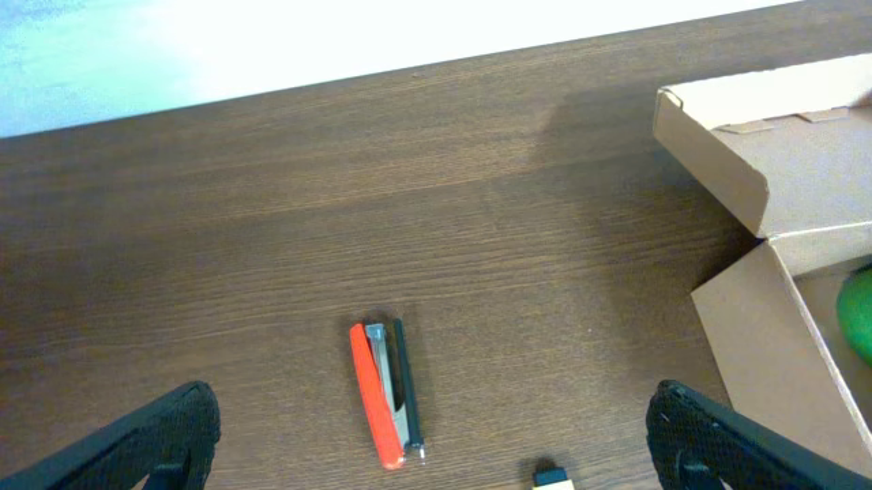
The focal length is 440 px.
To nudge the green tape roll located at (x=849, y=311) with the gripper, which way should the gripper head, right or left, from the camera's view? Answer in JSON. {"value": "right"}
Mirror this picture across its horizontal midline: is the box located at (x=767, y=129) now left or right of centre? Answer in JSON. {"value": "right"}
